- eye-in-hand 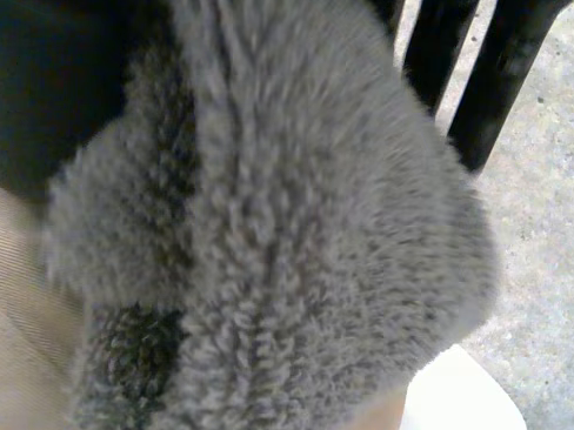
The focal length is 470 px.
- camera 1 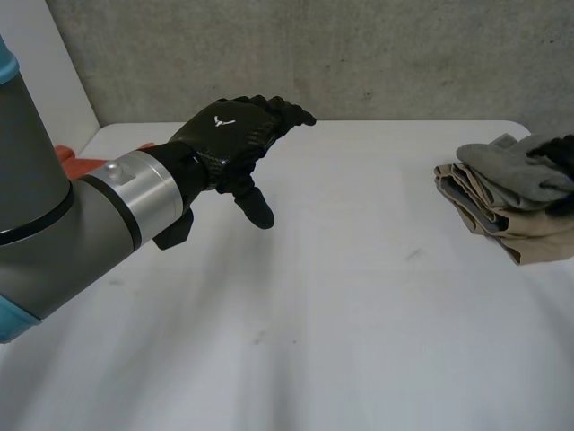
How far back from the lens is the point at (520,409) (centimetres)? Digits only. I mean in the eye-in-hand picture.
45.4
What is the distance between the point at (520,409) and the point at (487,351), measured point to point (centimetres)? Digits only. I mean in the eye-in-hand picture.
6.1
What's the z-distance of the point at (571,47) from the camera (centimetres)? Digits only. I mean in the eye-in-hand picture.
45.0
